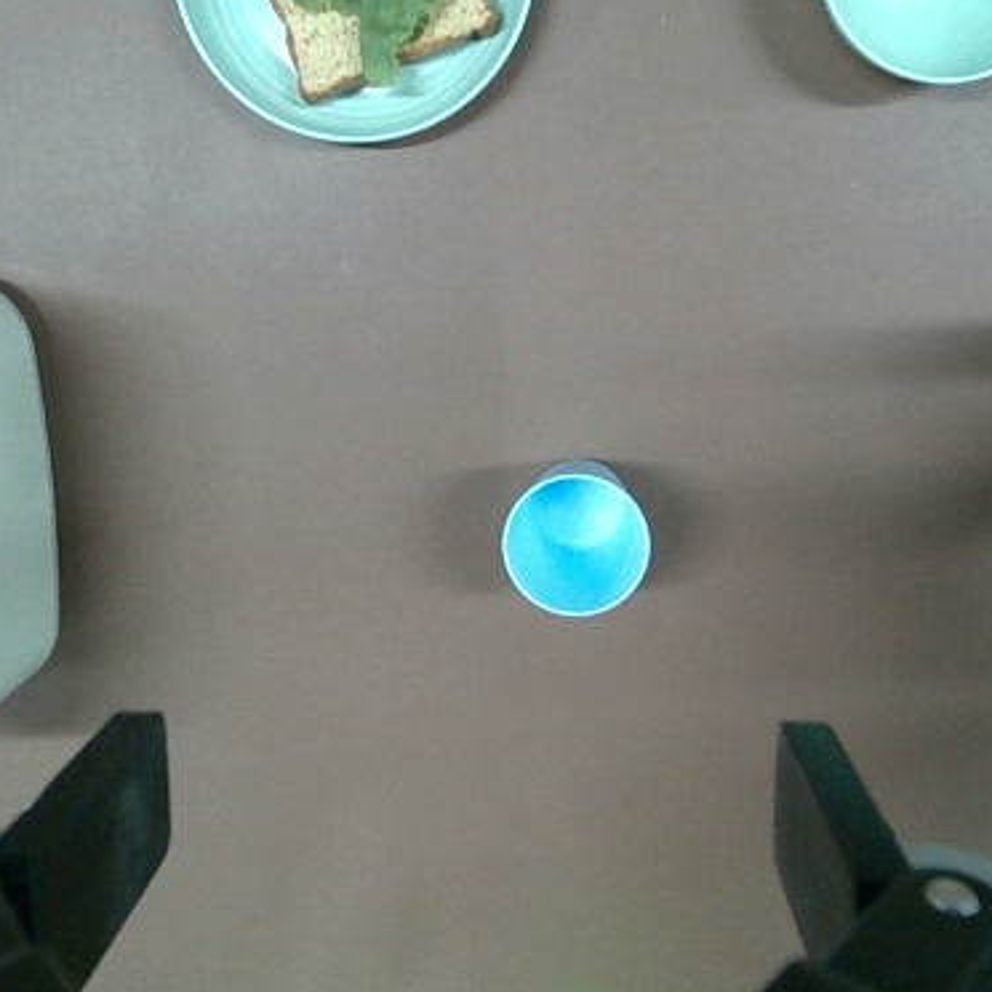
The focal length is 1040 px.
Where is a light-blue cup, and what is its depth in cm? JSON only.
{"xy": [574, 537], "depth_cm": 61.3}
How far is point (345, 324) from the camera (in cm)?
60.8
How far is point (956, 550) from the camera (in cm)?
62.1
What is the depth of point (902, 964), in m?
0.093
